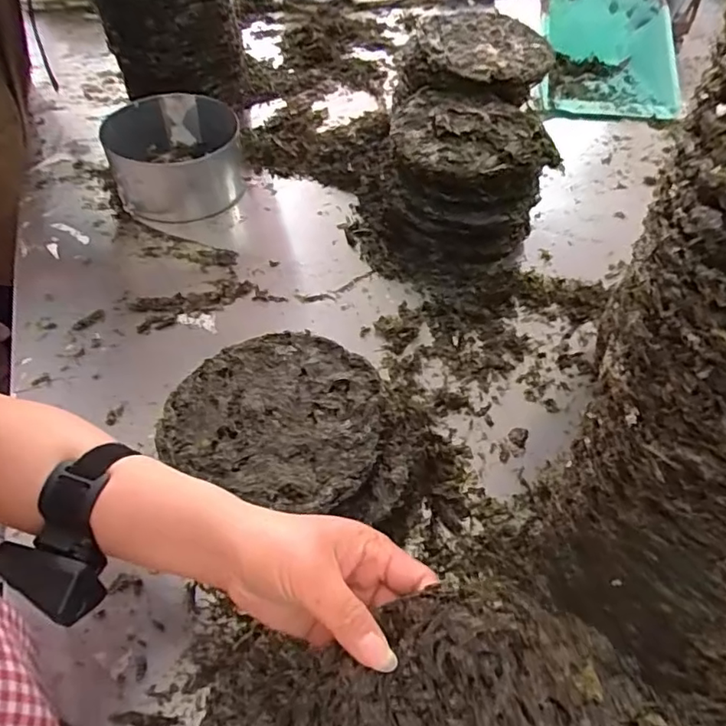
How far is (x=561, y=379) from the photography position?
0.64 metres

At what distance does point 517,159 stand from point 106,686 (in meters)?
0.69

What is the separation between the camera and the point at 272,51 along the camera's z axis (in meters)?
1.17

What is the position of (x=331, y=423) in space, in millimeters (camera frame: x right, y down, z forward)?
(-28, 55, 499)

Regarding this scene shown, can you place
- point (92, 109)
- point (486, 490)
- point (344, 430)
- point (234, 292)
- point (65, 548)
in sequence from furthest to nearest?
point (92, 109), point (234, 292), point (486, 490), point (344, 430), point (65, 548)

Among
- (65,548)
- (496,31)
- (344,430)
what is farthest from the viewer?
(496,31)

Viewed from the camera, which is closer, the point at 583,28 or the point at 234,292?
the point at 234,292

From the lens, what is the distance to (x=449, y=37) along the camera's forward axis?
85.8cm

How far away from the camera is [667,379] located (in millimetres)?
255

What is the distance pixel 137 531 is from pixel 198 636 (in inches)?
6.77

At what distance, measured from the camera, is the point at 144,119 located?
85.4 centimetres

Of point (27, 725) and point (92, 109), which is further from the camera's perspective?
point (92, 109)

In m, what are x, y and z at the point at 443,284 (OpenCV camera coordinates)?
(0.105, -0.102, 0.718)

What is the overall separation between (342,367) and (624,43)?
1.04 m

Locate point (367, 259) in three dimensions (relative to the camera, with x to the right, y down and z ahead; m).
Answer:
(0.006, -0.140, 0.752)

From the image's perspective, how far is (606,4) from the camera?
1078 mm

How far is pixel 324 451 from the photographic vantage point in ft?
1.58

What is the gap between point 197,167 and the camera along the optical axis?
755 mm

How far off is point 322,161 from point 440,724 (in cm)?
79.9

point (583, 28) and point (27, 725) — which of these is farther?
point (583, 28)

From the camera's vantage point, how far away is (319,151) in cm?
88.8

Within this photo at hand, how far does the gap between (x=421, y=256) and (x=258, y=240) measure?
234 millimetres

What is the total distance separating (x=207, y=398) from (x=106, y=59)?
3.157 ft
